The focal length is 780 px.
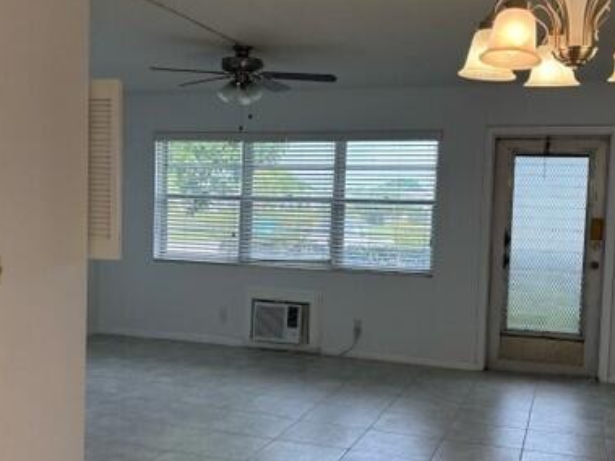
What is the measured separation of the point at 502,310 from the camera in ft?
21.0

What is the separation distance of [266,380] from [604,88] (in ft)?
11.1

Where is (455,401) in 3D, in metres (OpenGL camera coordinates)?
(1.00, -1.17, -5.34)

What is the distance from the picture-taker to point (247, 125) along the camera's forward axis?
6.95 m

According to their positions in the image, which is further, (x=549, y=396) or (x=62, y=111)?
(x=549, y=396)

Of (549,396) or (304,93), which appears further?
(304,93)

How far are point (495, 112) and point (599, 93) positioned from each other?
77cm

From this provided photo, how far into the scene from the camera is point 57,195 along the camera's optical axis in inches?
123

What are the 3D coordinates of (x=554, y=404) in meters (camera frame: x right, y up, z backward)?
(1.68, -1.19, -5.36)

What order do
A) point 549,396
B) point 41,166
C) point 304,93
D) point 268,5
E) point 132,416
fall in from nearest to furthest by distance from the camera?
1. point 41,166
2. point 268,5
3. point 132,416
4. point 549,396
5. point 304,93

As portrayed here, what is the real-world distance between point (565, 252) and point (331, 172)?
201 cm

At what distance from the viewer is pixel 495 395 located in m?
5.57

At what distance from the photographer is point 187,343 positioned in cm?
710

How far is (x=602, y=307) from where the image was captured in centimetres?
616

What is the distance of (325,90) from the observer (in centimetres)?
667

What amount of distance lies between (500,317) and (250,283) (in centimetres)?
217

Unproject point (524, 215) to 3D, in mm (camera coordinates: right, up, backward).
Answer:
(1736, 121, -6337)

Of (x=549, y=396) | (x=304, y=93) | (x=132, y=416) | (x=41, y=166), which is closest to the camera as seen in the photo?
(x=41, y=166)

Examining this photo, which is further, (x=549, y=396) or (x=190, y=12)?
(x=549, y=396)

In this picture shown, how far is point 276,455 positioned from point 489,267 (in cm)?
295

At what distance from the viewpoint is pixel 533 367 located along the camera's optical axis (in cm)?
638

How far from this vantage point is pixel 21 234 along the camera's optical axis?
293 centimetres

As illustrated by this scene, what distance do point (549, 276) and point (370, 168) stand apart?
1695mm
